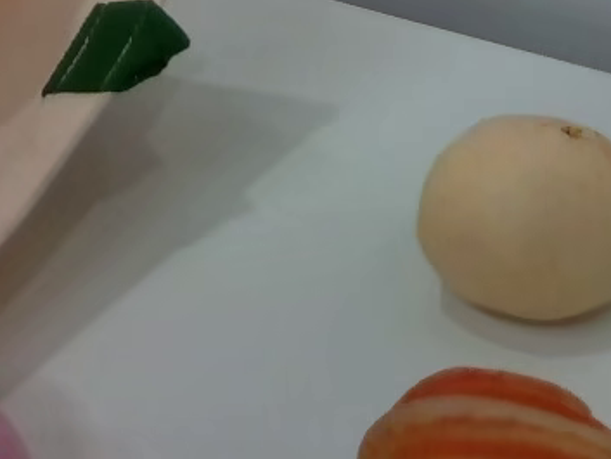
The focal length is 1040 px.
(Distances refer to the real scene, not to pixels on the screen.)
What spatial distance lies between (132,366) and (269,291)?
0.179ft

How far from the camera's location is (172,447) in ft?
1.058

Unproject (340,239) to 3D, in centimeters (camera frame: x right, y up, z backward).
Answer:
(1.3, -0.4, -38.5)

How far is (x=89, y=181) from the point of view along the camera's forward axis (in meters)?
0.429

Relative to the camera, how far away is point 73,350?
357 millimetres

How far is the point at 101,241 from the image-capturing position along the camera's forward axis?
39.9 cm

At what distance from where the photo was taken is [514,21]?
51.3cm

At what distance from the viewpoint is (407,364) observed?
33.7 centimetres

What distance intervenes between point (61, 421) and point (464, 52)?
0.244 meters

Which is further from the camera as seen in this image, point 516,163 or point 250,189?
point 250,189

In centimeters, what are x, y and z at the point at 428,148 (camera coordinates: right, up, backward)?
(4.9, 3.2, -42.0)

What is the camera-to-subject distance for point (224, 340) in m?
0.353

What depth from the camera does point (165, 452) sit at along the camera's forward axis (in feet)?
1.053

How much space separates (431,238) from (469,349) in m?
0.037

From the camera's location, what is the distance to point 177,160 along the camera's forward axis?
17.12 inches

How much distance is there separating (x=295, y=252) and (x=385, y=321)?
0.158ft

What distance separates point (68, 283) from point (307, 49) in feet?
0.572

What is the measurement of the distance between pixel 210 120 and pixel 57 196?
0.249 feet

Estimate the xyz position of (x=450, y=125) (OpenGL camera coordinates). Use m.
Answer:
(0.059, 0.042, -0.428)
